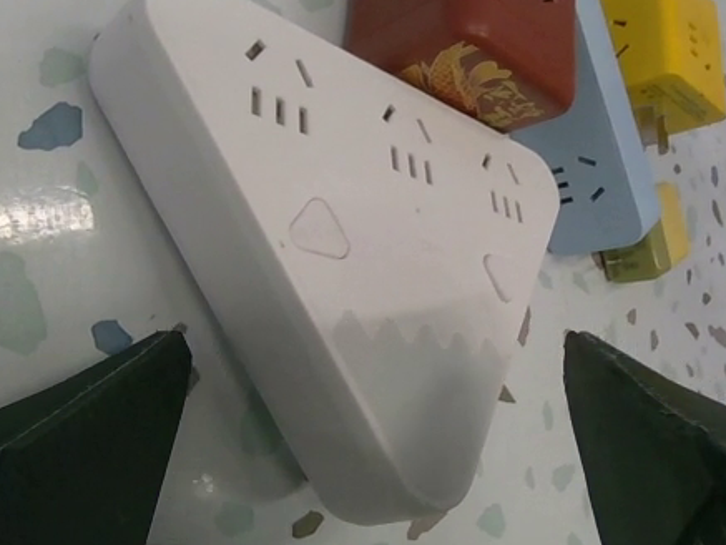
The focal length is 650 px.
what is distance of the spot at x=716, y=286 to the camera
Approximately 389 mm.
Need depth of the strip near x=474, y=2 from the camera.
It's about 166 mm away.
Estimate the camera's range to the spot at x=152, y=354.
Its depth is about 132 mm.
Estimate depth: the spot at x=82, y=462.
It's 104 mm away.
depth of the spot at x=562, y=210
Depth: 260 mm.
